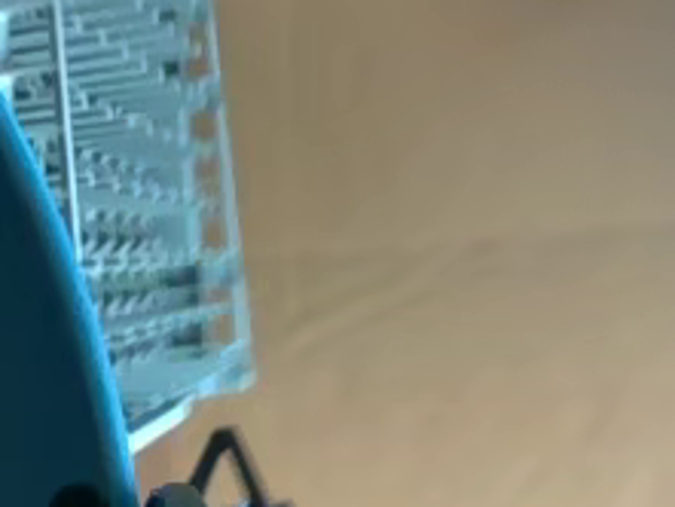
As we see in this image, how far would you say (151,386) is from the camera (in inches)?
37.36

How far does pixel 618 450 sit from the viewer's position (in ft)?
3.453

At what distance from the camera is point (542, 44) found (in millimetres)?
1066

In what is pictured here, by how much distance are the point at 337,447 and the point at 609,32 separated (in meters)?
0.506

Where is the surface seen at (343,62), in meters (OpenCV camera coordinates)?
(0.003, -0.206, 1.083)

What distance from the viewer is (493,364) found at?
106.4 cm

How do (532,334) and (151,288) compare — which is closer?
(151,288)

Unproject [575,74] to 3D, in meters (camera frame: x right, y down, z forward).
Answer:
(0.234, -0.183, 1.062)

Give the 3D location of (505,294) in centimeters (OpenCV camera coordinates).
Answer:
(16.2, 4.0, 106.4)

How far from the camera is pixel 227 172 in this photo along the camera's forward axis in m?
1.063

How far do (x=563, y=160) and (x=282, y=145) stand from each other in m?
0.284

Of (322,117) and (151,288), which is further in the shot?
(322,117)

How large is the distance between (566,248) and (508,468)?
227 millimetres

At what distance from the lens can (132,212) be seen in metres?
0.909

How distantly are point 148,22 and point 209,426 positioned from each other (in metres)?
0.443

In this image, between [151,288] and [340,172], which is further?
[340,172]

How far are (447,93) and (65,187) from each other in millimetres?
579

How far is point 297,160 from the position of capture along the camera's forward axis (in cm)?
108.5

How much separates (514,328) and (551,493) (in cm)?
16.3

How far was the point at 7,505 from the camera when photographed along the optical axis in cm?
12.7

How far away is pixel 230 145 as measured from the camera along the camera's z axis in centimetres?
109.0
